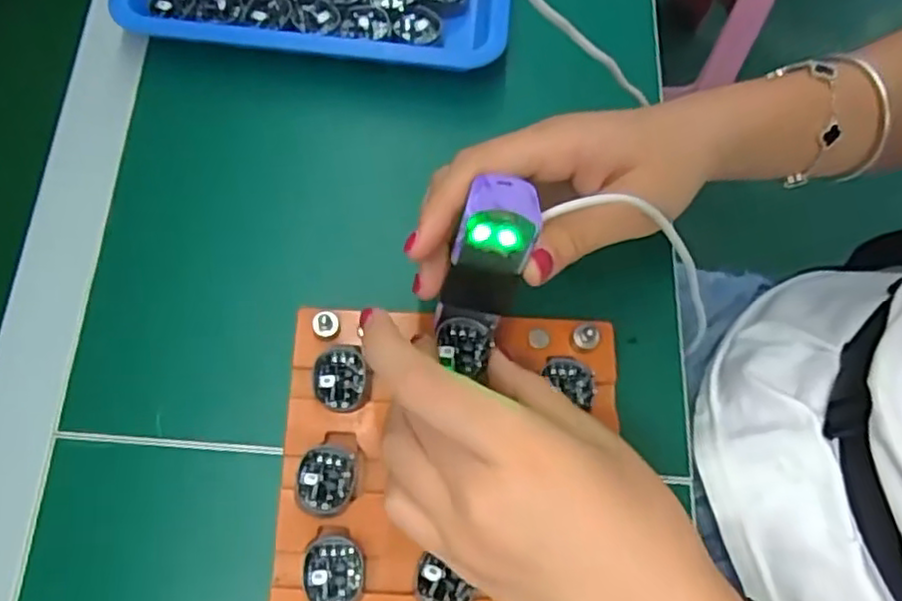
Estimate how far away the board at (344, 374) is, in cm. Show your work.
Edge pixels: (341, 345), (341, 412)
True span ≈ 3.0 cm
Apparent span = 412 - 345 = 67 px
Focal length ≈ 680 px
Distance = focal length · true span / apparent span = 680 · 3.0 / 67 = 30.4 cm
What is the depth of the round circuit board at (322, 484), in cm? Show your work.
Edge pixels: (326, 445), (326, 516)
True span ≈ 3.1 cm
Apparent span = 516 - 445 = 71 px
Distance = focal length · true span / apparent span = 680 · 3.1 / 71 = 29.7 cm
